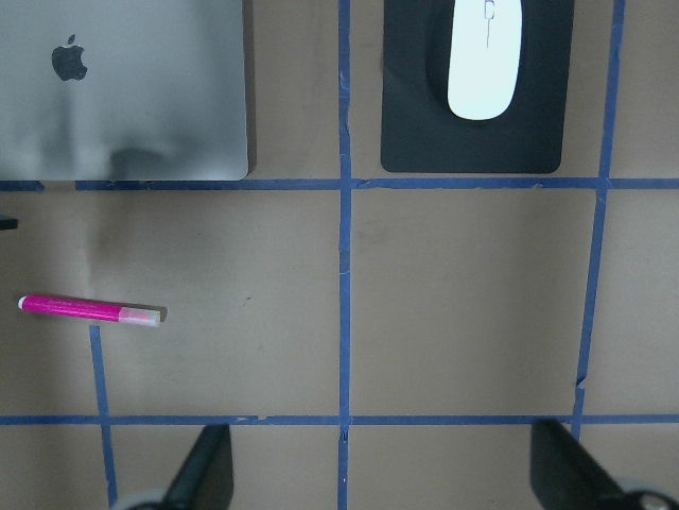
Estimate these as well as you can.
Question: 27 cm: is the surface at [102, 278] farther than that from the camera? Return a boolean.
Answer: true

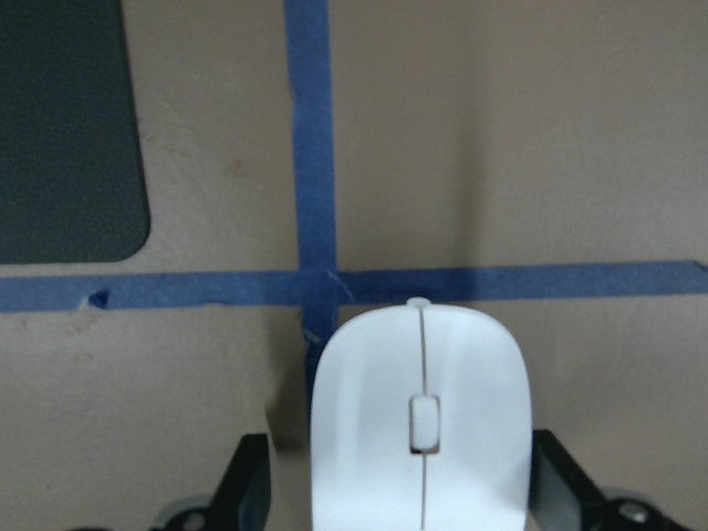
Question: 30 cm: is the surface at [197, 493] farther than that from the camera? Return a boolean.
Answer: false

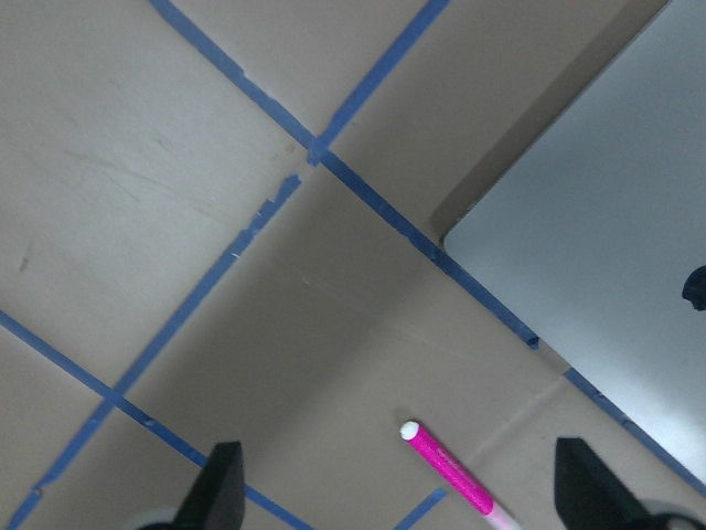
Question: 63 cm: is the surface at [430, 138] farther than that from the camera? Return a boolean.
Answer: false

